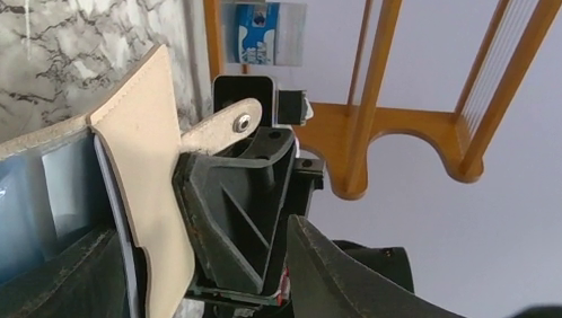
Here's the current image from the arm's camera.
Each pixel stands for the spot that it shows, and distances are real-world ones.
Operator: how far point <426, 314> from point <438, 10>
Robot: Approx. 778 mm
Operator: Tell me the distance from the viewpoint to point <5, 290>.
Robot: Approx. 83 mm
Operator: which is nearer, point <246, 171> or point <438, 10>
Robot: Point <246, 171>
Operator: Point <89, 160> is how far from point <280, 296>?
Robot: Approx. 138 mm
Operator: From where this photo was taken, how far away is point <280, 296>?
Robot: Approx. 232 mm
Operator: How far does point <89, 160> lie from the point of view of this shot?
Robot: Approx. 120 mm
